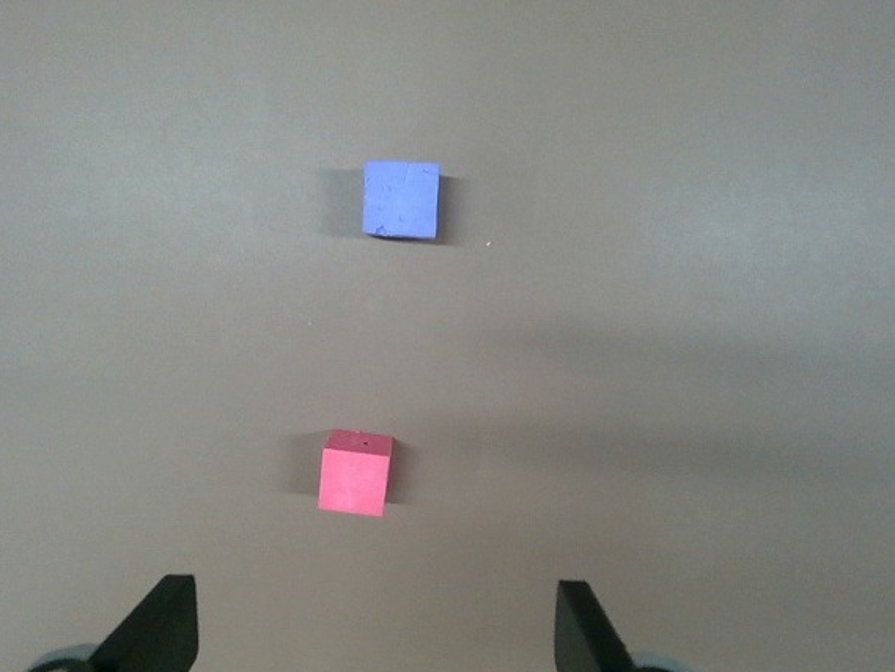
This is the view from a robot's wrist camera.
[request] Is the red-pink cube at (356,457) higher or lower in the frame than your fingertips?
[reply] In the frame, the red-pink cube at (356,457) appears higher than the fingertips.
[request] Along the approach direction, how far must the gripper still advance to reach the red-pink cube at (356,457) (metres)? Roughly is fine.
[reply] 0.39 metres from the fingertips.
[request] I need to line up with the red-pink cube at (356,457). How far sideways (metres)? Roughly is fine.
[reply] Something like 0.04 metres to the left.
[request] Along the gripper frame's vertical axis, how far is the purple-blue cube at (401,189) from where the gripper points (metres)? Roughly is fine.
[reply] The gripper should go 0.19 metres up.
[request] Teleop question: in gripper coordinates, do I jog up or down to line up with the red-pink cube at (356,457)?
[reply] Move down.
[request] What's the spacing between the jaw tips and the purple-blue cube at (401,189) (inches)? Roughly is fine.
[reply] Something like 16 inches.
